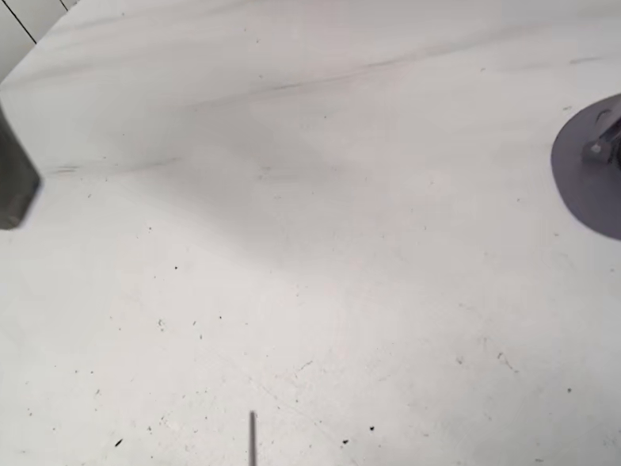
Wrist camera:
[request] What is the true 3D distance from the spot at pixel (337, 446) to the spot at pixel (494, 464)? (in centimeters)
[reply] Close to 6.5 cm.
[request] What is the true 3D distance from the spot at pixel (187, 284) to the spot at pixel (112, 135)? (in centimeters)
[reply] Close to 17.4 cm.
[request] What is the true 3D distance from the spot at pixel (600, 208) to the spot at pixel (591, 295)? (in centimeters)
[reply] Close to 4.4 cm.
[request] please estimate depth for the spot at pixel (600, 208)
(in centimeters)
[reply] That's 26.7 cm.
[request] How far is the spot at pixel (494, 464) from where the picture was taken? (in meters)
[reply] The camera is 0.213 m from the spot at pixel (494, 464).
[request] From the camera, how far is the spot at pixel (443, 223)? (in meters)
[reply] Somewhere near 0.288 m.
